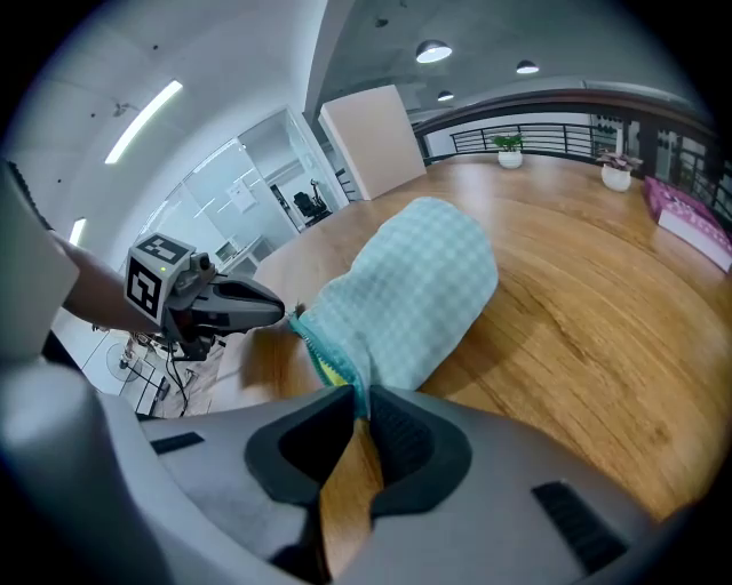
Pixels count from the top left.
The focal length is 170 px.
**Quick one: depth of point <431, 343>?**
about 4.2 inches

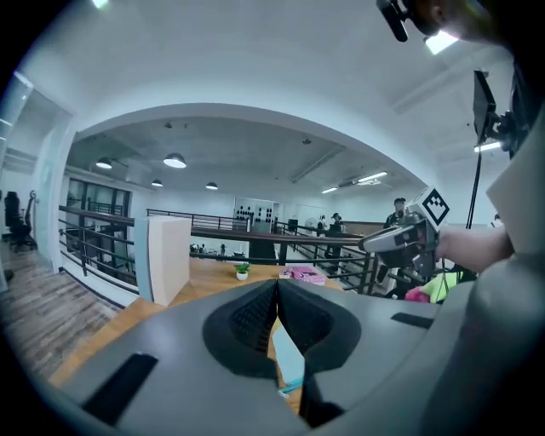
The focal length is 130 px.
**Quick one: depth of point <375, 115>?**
about 53.0 inches

